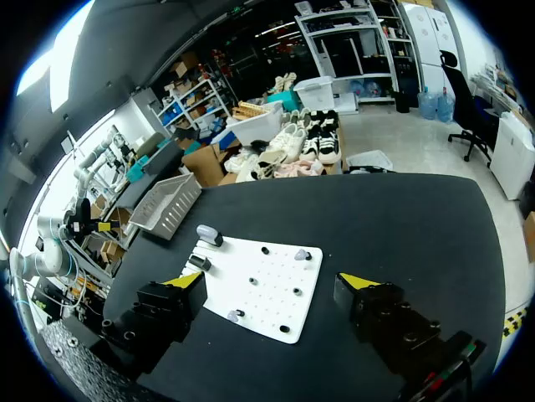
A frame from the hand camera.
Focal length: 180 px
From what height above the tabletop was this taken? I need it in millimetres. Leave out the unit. 267
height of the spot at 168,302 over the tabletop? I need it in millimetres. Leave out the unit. 219
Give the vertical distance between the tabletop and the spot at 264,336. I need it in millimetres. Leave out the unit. 0
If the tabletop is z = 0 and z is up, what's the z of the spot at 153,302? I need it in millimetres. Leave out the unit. 221
